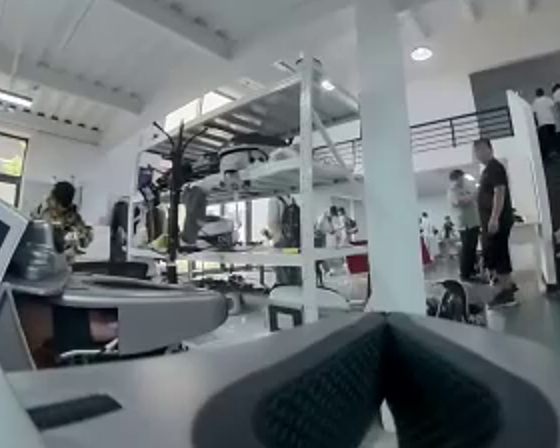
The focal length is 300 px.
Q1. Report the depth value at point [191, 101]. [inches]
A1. It's about 118.1 inches away.

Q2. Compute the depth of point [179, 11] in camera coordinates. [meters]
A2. About 2.008 meters.

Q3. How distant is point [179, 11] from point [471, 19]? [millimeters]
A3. About 6042 millimeters apart.

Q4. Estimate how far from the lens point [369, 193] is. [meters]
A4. Somewhere near 1.468 meters.

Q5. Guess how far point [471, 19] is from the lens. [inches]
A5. 178.9 inches or so.

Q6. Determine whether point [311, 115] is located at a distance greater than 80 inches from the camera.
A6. no

